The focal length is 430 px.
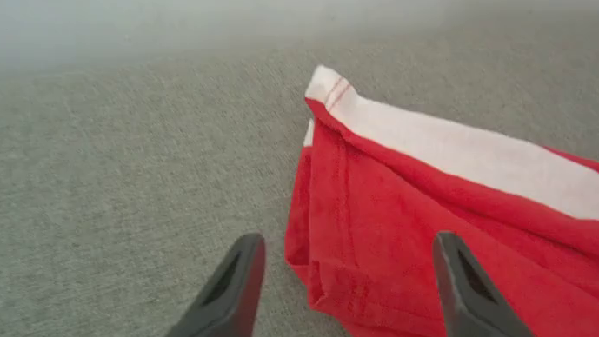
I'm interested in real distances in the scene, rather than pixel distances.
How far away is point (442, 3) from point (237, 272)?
0.415 meters

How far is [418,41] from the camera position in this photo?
320 millimetres

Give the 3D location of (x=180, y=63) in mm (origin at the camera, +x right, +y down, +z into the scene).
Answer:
(-69, -62, 269)

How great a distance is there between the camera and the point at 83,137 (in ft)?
0.727

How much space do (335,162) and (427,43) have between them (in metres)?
0.162

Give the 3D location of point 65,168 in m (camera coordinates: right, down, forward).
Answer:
(-0.104, 0.000, 0.209)

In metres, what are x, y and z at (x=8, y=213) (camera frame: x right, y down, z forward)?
(-0.118, 0.019, 0.191)

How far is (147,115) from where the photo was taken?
0.778 feet

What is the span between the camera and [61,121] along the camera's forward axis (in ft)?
0.750

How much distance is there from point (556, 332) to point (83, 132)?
0.235 m

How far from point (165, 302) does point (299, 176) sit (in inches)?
3.17

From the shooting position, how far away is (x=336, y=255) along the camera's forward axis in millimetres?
177

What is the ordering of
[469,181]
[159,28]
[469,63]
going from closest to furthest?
[469,181] < [469,63] < [159,28]

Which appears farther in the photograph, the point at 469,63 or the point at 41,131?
the point at 469,63

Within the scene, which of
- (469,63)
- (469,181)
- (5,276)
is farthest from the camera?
(469,63)

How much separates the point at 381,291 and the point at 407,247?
0.030 m

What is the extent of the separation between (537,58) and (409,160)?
0.655 ft

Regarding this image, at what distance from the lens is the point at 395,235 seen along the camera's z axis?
7.42 inches

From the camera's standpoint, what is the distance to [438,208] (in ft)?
0.644

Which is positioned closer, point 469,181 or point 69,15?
point 469,181

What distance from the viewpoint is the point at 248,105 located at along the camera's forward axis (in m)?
0.250

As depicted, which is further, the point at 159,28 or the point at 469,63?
the point at 159,28

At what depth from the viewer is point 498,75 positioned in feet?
0.995
